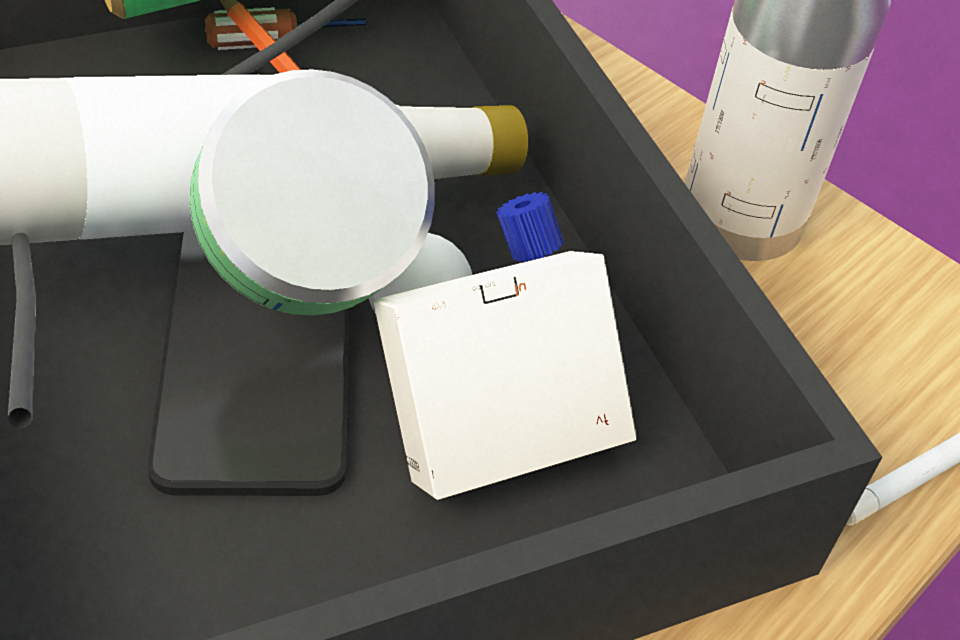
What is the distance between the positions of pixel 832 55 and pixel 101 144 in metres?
0.276

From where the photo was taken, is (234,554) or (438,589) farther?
(234,554)

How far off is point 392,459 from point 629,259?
0.432 ft

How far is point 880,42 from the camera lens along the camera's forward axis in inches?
90.57

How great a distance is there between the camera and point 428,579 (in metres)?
0.383

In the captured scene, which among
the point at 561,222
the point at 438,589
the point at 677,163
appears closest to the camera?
the point at 438,589

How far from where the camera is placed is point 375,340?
53.6cm

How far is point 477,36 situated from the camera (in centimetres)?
64.4

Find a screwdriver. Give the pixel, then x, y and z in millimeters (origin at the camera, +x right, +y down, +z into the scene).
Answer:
(269, 18), at (-104, -148, 643)

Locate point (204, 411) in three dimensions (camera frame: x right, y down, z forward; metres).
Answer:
(-0.104, 0.035, 0.495)

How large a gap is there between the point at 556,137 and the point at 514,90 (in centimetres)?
4.6

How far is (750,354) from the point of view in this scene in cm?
46.9

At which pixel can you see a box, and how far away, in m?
(506,371), 0.469 m

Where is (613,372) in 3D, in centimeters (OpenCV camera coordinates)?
(4.9, 1.9, 48.3)

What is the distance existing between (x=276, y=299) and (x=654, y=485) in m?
0.160

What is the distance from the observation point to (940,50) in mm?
2300

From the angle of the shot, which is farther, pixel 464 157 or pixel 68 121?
pixel 464 157

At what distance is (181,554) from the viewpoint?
0.463m

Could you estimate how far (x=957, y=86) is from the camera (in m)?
2.235
